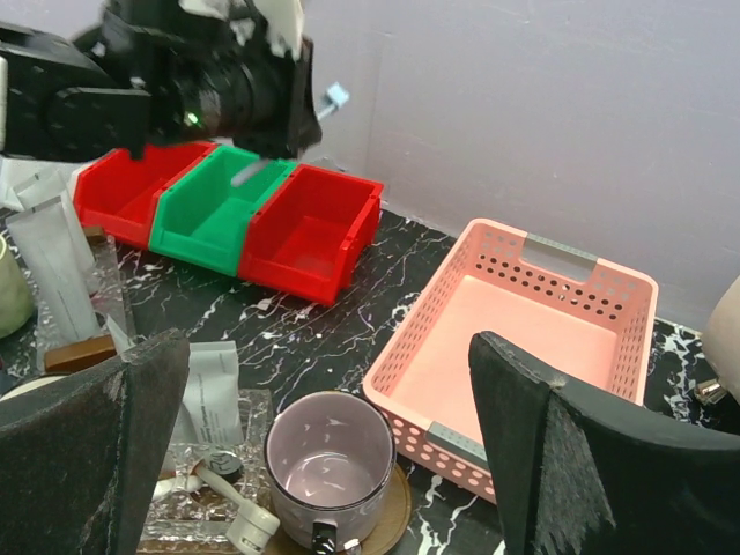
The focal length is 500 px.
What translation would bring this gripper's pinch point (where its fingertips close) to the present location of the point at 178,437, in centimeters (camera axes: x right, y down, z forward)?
(-11.6, 8.9, 18.2)

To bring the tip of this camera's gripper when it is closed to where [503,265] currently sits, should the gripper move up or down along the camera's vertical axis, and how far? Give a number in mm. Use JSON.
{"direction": "up", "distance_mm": 34}

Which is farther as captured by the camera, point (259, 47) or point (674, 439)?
point (259, 47)

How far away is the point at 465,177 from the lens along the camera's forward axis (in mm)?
669

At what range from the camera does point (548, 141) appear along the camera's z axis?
593 mm

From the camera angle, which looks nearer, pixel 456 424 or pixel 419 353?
pixel 456 424

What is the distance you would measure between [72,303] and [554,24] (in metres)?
0.54

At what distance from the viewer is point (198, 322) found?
1.819 feet

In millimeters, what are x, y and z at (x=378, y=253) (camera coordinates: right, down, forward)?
(11, -31, 669)

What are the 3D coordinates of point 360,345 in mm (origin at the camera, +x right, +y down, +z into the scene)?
(-11, 74, 549)

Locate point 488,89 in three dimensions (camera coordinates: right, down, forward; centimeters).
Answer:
(13.9, -22.1, 59.5)

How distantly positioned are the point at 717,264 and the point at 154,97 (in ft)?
1.96

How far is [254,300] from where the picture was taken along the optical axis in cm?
58.8

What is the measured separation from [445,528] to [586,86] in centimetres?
46.4

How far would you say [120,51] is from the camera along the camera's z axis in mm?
296

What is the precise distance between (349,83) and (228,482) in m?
0.54

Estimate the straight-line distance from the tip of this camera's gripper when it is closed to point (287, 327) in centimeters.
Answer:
42.0

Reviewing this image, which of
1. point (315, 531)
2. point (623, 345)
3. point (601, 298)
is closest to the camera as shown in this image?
point (315, 531)

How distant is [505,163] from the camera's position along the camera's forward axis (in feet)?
2.07

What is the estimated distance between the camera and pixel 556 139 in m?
0.59

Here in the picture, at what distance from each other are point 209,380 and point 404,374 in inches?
9.88

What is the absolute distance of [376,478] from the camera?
0.37 metres

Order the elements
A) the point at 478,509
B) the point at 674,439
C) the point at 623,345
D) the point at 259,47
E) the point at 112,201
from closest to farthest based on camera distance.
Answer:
the point at 674,439
the point at 259,47
the point at 478,509
the point at 623,345
the point at 112,201

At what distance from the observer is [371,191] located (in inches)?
25.39

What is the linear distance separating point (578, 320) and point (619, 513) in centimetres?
57.0

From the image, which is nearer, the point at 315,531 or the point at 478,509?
the point at 315,531

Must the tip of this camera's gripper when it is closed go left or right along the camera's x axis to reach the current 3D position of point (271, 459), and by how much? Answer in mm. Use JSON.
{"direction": "left", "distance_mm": 52}
